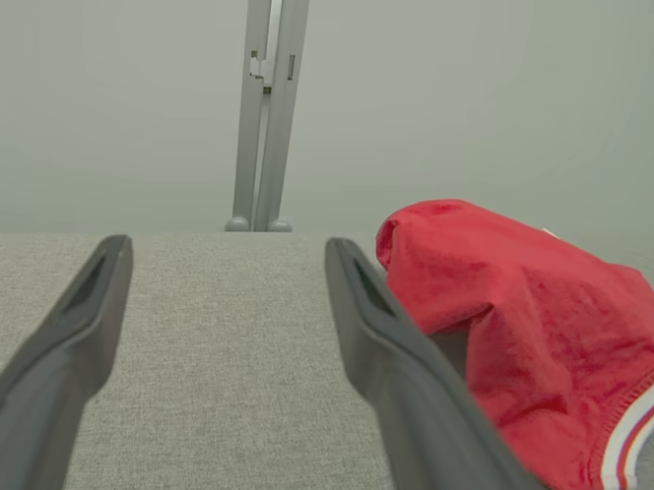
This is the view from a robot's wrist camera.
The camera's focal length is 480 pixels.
closest to cam between the spot at (581, 208) and the spot at (341, 414)?
The spot at (341, 414)
Report the point-to-point distance between the spot at (219, 399) and the spot at (341, 414). Report lengths in centimetres.
About 6.9 cm
Where along the depth axis is the spot at (115, 89), counting from the camera? Report lengths in centimetres.
About 63.0 cm
